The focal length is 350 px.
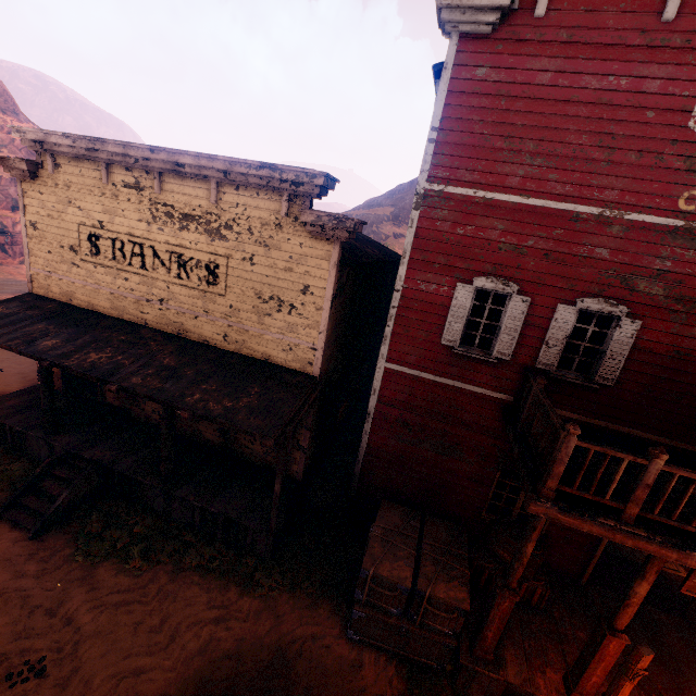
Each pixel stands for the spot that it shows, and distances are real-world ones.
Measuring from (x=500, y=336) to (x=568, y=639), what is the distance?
20.4ft

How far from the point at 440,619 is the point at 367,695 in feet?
6.11

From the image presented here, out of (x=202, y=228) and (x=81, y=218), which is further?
(x=81, y=218)

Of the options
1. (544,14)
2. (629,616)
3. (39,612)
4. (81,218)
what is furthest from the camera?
(81,218)

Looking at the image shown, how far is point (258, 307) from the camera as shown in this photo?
8.91 metres

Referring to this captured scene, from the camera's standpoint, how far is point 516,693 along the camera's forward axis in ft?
21.2

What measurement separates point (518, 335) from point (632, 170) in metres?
3.44

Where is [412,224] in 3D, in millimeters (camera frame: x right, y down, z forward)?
(1379, -2631, 7418)

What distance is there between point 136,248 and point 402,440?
884 centimetres

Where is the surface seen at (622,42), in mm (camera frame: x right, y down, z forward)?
(4565, -5071, 5785)

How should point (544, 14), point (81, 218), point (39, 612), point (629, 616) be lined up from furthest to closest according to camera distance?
point (81, 218) > point (39, 612) > point (544, 14) > point (629, 616)

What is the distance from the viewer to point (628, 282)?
6582 millimetres

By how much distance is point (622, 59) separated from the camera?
5.84 m

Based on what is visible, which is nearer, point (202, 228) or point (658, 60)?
point (658, 60)

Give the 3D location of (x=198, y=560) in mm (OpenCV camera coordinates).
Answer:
(-3488, 4959, 8117)

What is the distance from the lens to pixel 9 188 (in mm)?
33375

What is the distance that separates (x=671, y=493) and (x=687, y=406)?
2.30m

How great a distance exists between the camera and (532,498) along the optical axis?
15.9 ft

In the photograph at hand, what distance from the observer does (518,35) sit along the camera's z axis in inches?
242

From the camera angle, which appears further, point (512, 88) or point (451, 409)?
point (451, 409)

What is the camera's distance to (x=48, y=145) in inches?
366

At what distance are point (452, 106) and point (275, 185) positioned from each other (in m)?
3.93

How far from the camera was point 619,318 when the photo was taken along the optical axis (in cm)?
675
